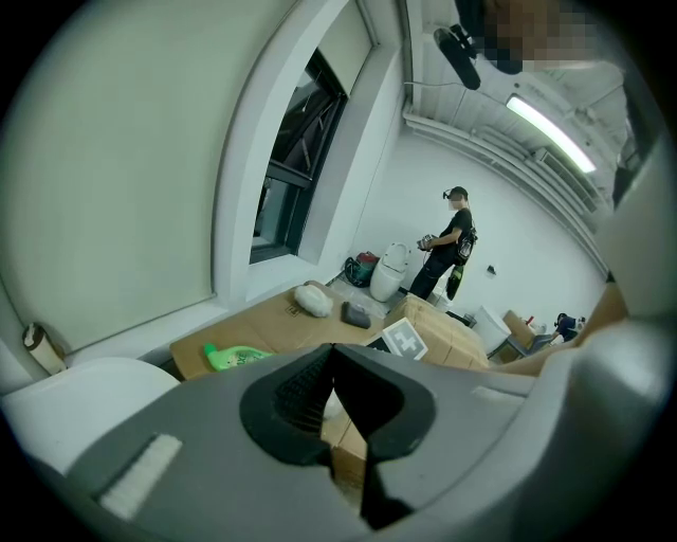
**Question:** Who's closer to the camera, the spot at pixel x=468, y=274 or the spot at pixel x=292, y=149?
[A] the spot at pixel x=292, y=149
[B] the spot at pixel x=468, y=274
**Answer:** A

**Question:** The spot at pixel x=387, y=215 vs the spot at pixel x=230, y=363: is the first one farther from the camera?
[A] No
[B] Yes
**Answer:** B

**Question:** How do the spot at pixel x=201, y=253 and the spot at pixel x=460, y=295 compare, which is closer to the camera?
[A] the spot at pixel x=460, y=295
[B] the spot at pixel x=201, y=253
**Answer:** B

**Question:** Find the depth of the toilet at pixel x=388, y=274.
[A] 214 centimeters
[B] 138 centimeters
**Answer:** A

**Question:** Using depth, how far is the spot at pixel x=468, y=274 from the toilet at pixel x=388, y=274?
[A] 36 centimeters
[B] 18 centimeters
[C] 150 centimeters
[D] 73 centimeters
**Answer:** C

